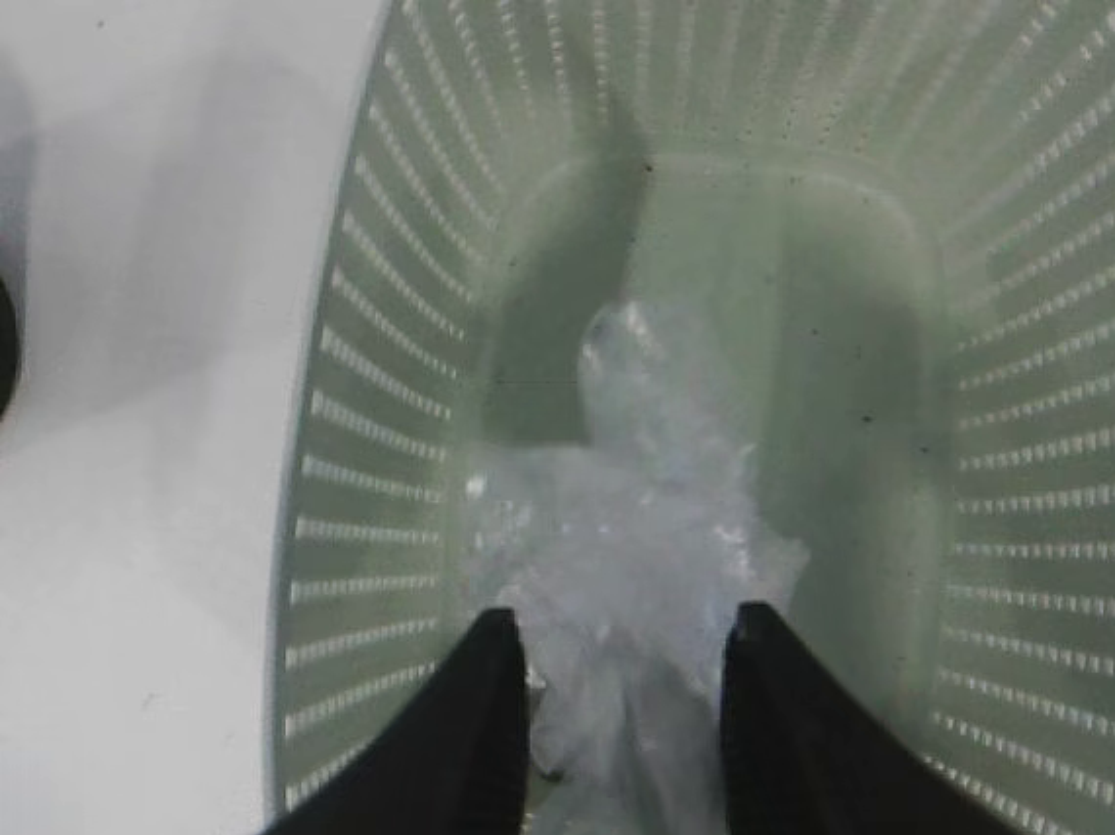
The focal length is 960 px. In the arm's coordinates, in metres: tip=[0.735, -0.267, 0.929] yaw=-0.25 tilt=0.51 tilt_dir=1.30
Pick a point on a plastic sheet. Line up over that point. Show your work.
Plastic sheet: at (634, 530)
Where the gripper would land: (606, 573)
Error right in the image ≈ 0.007 m
Error up in the image ≈ 0.011 m
Image right, in the arm's axes = (cos(yaw), sin(yaw)) = (cos(-0.25), sin(-0.25)) = (0.969, -0.247)
Image up, in the arm's axes = (-sin(yaw), cos(yaw)) = (0.247, 0.969)
Move = error right × image right + error up × image up = 0.007 × (0.969, -0.247) + 0.011 × (0.247, 0.969) = (0.009, 0.009) m
Goal = tip + move = (0.735, -0.267) + (0.009, 0.009) = (0.744, -0.258) m
Distance to move = √(0.009² + 0.009²) = 0.013 m
Lined up before the move (within 0.02 m)? 0.013 < 0.02, so yes
